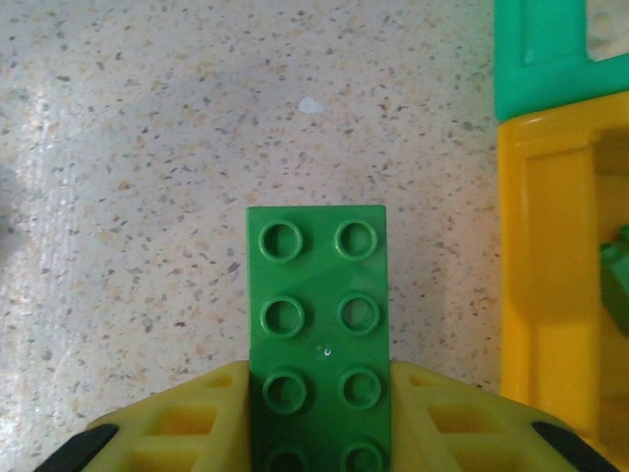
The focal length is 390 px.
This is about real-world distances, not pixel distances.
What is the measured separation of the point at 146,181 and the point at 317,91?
0.078 m

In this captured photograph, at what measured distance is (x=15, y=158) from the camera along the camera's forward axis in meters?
0.142

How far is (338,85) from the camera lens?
6.36 inches

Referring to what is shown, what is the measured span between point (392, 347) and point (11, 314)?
0.145 m

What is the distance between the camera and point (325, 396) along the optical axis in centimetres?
8.3

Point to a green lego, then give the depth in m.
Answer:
[316, 315], 0.084 m

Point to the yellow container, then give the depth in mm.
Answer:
(550, 265), 128 mm

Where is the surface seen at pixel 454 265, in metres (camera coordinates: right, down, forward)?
(0.059, 0.011, 0.164)

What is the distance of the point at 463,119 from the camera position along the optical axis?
6.65 inches

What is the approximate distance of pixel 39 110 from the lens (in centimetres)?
14.4

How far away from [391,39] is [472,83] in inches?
1.61

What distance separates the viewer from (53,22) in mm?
147

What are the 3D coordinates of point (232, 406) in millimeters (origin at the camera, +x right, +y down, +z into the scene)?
(-15, 30, 69)

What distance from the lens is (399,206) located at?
0.533 ft

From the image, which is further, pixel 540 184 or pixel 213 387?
pixel 540 184

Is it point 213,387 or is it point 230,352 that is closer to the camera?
point 213,387

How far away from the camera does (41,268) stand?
5.57 inches

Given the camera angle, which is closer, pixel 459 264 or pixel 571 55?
pixel 571 55

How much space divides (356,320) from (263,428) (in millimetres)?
31
